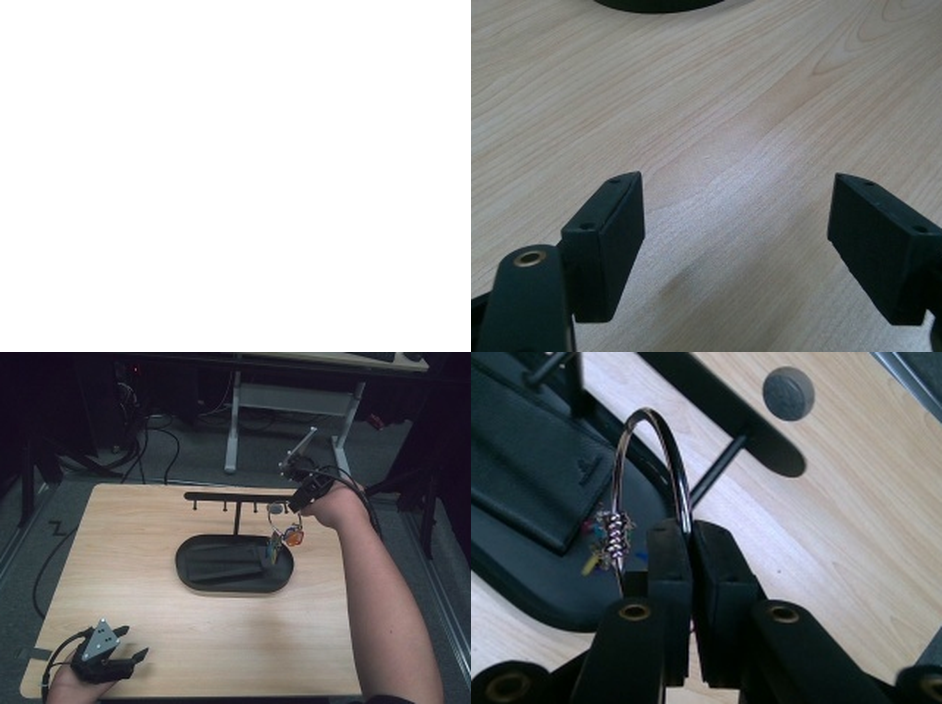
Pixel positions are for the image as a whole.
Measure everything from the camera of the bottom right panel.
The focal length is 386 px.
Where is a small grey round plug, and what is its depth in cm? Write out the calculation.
Location: (788, 391)
Edge pixels: (788, 366), (788, 420)
Size in pixels = 420 - 366 = 54 px
Actual size: about 4.8 cm
Distance from the camera = focal length * actual size / size in pixels = 386 * 4.8 / 54 = 34.3 cm
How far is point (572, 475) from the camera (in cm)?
31.3
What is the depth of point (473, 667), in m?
0.300
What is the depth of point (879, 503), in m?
0.353
